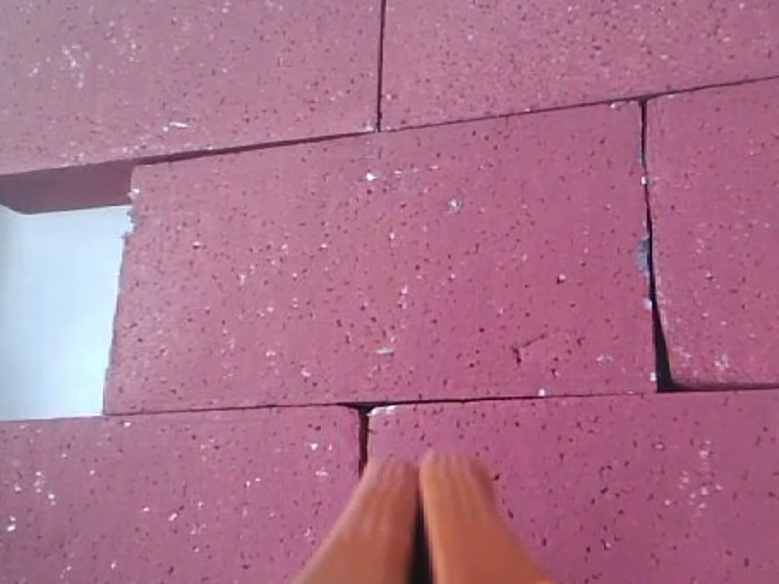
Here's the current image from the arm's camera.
Q1. How far should you strafe to line up with the brick @ 766,545?
A1. right by 0.114 m

Q2. For alignment with the brick @ 766,545, how much vertical motion in the tool frame does the gripper need?
A2. down by 0.104 m

Q3. how far forward must the claw go to be level with the brick @ 766,545
A3. 0.131 m

